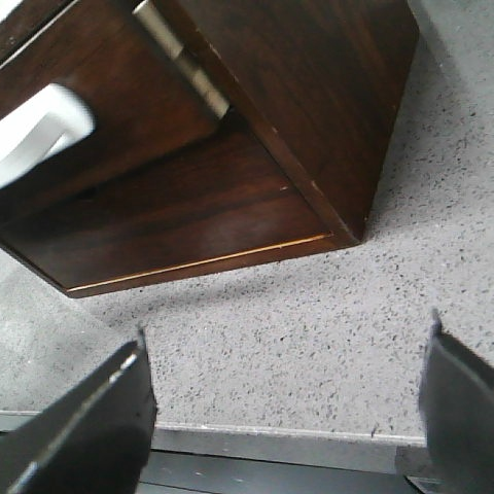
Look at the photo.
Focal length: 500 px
Point to the box, then give the depth in m.
Answer:
<12, 154>, 0.250 meters
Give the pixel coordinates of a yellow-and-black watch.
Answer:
Not in the image
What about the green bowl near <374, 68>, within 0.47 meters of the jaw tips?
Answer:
Not in this picture
